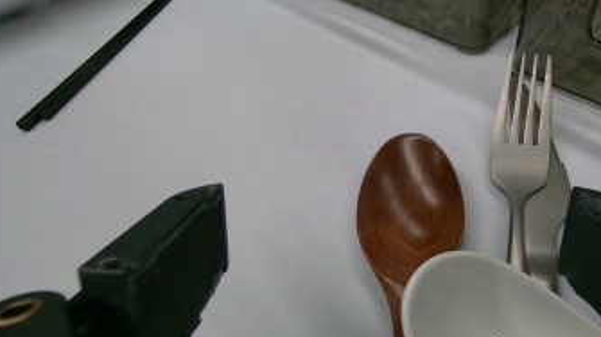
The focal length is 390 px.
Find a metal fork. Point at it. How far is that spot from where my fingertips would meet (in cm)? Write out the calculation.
Where the fingertips would meet: at (383, 202), depth ≈ 11.2 cm
Metal fork: at (521, 149), depth ≈ 16.6 cm
Forward = object depth − fingertip depth = 16.6 − 11.2 = 5.4 cm
Right of the fingertips ≈ 6.3 cm
Down from the fingertips ≈ -1.9 cm
Total distance = √(forward² + right² + down²) = √(5.4² + 6.3² + (-1.9)²) = 8.5 cm
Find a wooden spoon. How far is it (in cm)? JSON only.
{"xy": [409, 212], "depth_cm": 14.6}
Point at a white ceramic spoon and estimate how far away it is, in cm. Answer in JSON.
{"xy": [497, 336], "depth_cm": 11.0}
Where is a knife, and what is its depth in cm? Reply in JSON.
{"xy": [548, 203], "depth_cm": 15.1}
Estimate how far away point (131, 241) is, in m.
0.065
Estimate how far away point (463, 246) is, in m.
0.148
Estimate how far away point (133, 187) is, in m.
0.193
